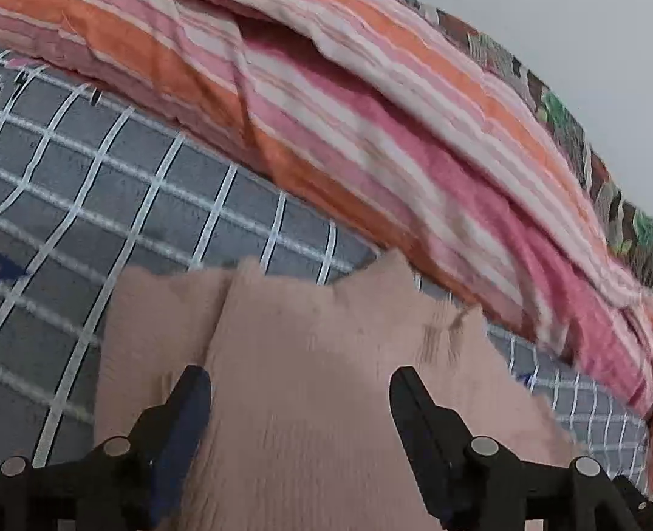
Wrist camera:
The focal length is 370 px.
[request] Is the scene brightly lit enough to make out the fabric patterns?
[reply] Yes, it's well lit
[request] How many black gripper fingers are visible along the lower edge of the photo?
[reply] Two
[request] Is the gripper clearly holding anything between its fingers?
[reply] No, its fingers are open
[request] is the grey checked bedsheet at <123, 195> nearer to camera compared to point <492, 70>
Write 1 for yes and 0 for no.
[reply] 1
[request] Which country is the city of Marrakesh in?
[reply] Marrakesh is in Morocco.
